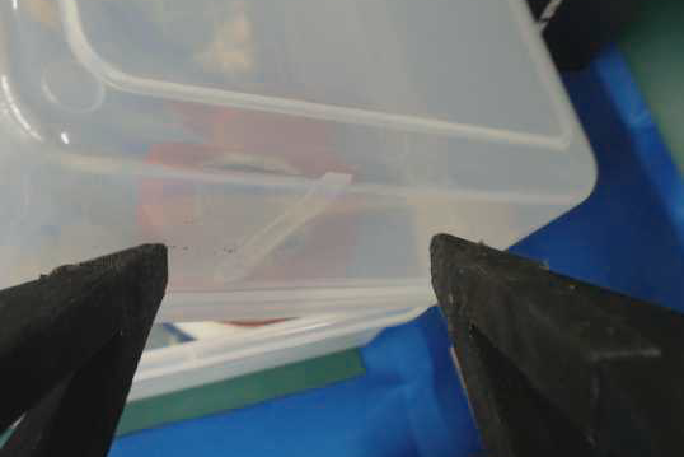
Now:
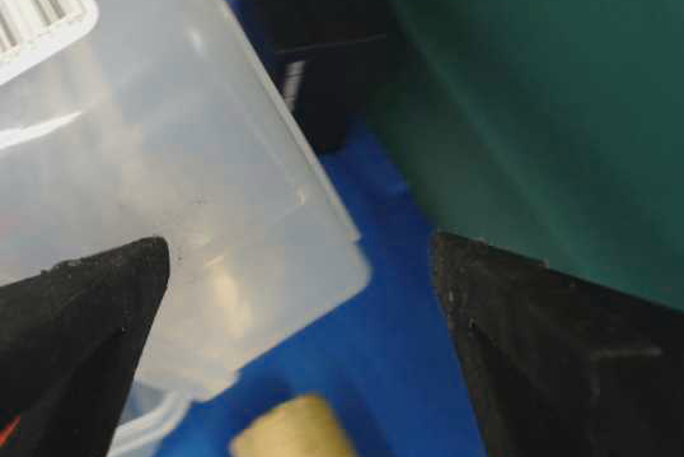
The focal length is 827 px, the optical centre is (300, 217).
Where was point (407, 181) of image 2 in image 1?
[650, 110]
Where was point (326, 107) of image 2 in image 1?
[588, 17]
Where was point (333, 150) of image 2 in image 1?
[577, 69]
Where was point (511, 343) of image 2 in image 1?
on the gripper
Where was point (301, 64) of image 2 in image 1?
out of view
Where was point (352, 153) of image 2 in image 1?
[596, 73]
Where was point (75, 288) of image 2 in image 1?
on the gripper
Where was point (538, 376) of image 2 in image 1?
on the gripper
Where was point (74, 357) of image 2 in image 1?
on the gripper
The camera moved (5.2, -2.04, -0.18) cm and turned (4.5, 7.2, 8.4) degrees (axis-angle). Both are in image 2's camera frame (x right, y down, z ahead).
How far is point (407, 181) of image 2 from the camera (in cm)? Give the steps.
Same point in image 1: (650, 110)
Lens distortion: small
Without the rotation = (650, 110) rotated by (-4.5, -7.2, -8.4) degrees = (517, 139)
Parallax in x = 517 - 407 = 110 px
Pixels from centre = 517 - 300 = 217 px
Depth = (focal length * move right - pixels from centre * move ahead) / parallax = (827 * 5.2 - 217 * (-0.18)) / 110 = (4300.4 - (-39.06)) / 110 = 4339.46 / 110 = 39.4 cm
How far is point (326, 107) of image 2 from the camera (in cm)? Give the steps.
Same point in image 1: (588, 17)
Lens distortion: small
Without the rotation = (588, 17) rotated by (-4.5, -7.2, -8.4) degrees = (447, 59)
Parallax in x = 447 - 326 = 121 px
Pixels from centre = 447 - 300 = 147 px
Depth = (focal length * move right - pixels from centre * move ahead) / parallax = (827 * 5.2 - 147 * (-0.18)) / 121 = (4300.4 - (-26.46)) / 121 = 4326.86 / 121 = 35.8 cm
